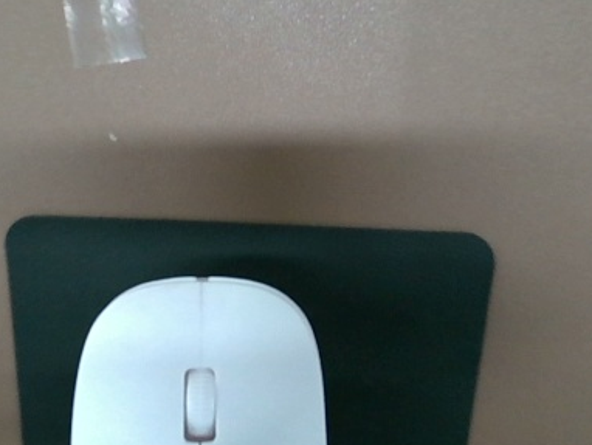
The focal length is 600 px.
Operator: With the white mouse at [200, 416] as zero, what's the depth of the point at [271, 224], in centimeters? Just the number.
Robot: 6.6
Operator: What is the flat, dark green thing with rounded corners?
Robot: A mouse pad
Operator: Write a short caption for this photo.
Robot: A mouse resting on its pad
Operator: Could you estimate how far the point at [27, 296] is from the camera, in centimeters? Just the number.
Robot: 20.2
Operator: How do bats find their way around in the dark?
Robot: Many bats make high-pitched sounds and listen for the echoes.
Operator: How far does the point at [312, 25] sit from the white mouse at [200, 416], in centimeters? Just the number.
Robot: 12.0
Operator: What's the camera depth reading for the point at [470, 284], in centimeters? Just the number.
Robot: 20.5
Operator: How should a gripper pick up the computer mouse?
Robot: Gently, by its two sides
